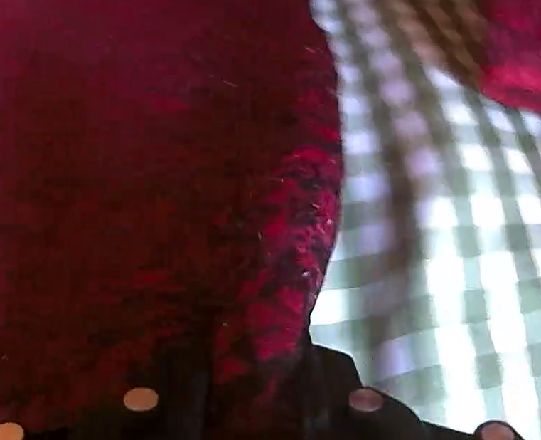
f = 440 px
(1) What depth does the camera see the surface at [493, 300] at? Answer in centimeters. Digits only.
Solution: 16.5
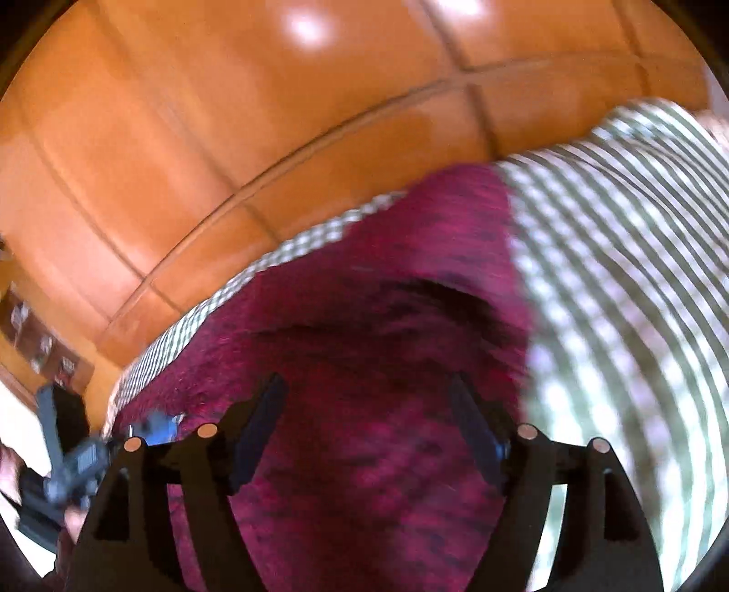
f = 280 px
(2) What depth does the camera see the surface at [318, 383] at? Answer in centimeters. Digits only.
Solution: 21.5
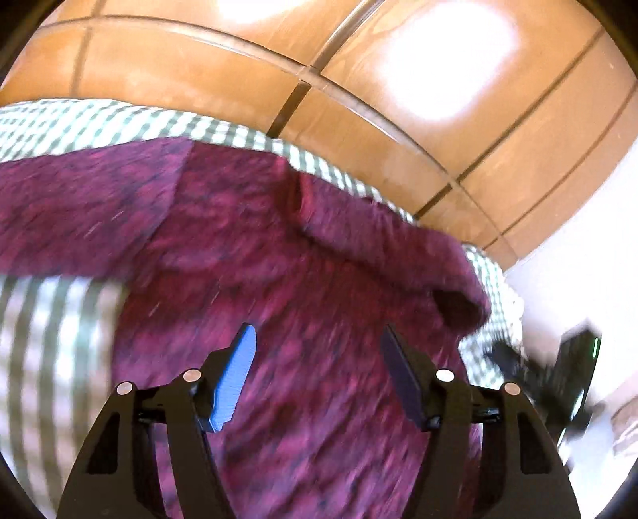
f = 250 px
(3) What depth does the camera see the surface at [197, 249] at? Answer in centimeters. Digits only.
Solution: 16.6
